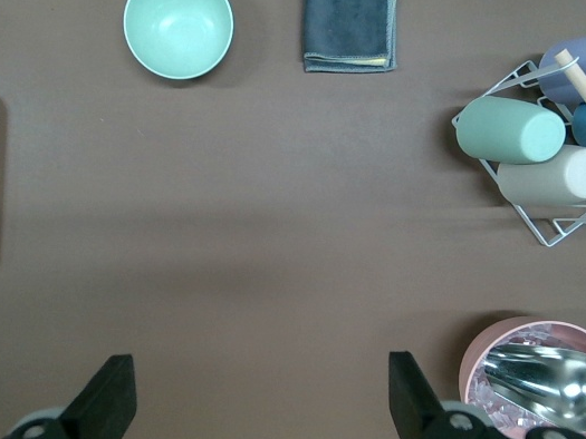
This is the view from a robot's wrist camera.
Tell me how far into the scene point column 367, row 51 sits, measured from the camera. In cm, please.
Around 56.5cm.
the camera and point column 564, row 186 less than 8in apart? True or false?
False.
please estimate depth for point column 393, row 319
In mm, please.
Around 622mm.
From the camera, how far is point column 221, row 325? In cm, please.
Around 62.2cm.
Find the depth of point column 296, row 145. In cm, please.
Around 59.1cm.
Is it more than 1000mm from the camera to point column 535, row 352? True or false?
False.
